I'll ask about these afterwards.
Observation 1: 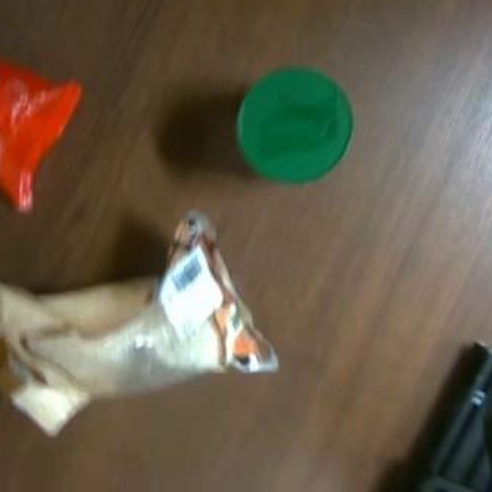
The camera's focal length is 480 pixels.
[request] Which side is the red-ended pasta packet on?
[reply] Left.
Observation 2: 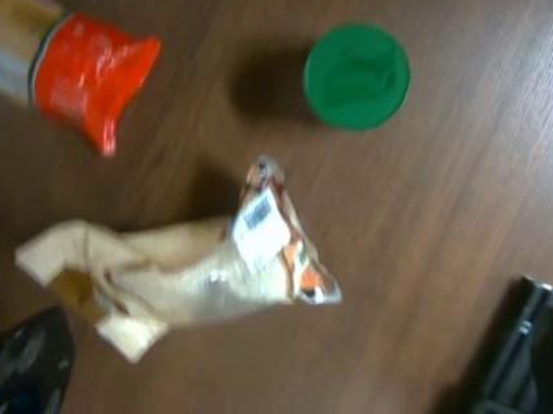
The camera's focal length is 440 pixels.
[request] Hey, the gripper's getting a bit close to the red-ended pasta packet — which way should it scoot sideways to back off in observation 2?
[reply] Right.
